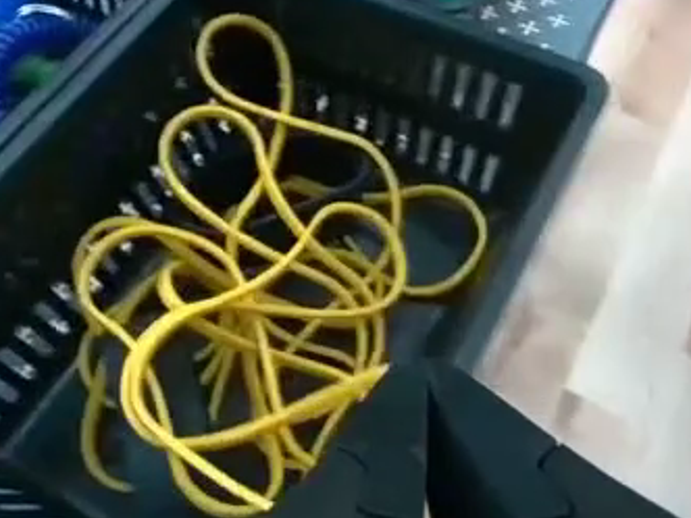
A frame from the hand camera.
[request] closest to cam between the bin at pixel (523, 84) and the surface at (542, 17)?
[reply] the bin at pixel (523, 84)
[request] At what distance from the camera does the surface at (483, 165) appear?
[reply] 0.184 m
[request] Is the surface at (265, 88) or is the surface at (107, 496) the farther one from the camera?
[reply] the surface at (265, 88)
